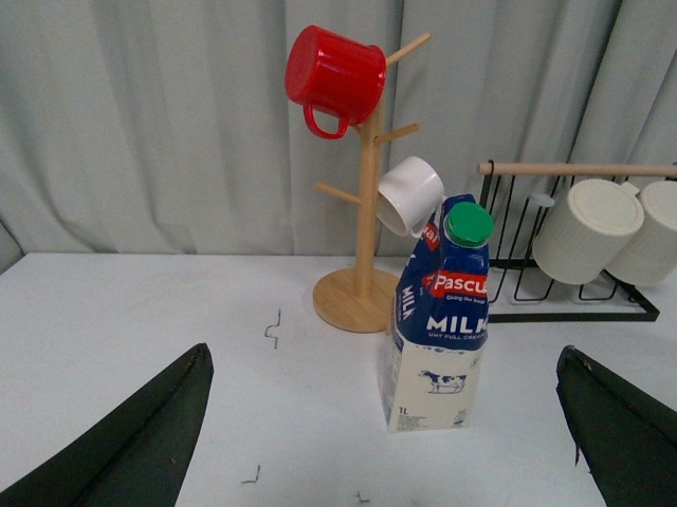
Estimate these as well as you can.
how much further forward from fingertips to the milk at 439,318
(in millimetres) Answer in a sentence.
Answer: The approach-axis offset between the TCP and the milk at 439,318 is 165 millimetres.
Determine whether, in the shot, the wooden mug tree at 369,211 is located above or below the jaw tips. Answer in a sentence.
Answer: In the shot, the wooden mug tree at 369,211 is above the jaw tips.
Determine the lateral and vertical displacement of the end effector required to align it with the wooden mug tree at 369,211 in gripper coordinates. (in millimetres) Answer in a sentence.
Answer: To center the wooden mug tree at 369,211 on the tool axis, the gripper moves 26 millimetres right and 118 millimetres down.
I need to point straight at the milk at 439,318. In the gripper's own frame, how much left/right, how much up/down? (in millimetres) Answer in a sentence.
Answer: To center the milk at 439,318 on the tool axis, the gripper moves 64 millimetres right and 120 millimetres down.
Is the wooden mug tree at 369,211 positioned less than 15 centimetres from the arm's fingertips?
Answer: no
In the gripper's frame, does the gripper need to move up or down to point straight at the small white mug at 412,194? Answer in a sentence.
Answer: In the end effector's frame, pointing straight at the small white mug at 412,194 requires the gripper to move down.
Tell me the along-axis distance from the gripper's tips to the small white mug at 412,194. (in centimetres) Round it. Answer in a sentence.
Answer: Measured along the approach axis, the fingertips are short of the small white mug at 412,194 by 36 centimetres.
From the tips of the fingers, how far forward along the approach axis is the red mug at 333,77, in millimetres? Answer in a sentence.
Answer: Only counting the approach direction, the red mug at 333,77 is forward of the fingertip plane by 308 millimetres.
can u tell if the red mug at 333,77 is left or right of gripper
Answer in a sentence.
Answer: With the gripper as reference, the red mug at 333,77 sits to the left.
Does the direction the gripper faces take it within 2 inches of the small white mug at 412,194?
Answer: no
